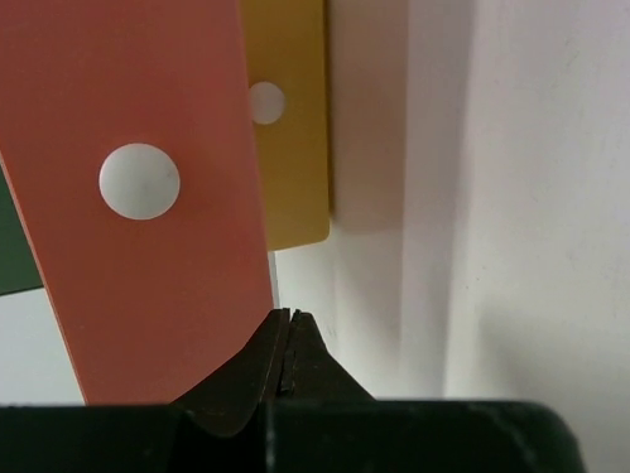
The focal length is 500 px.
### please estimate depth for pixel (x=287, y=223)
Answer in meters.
Somewhere near 0.306m.

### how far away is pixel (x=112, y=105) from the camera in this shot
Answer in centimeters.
It's roughly 13.1cm from the lens.

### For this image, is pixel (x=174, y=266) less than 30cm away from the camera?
Yep

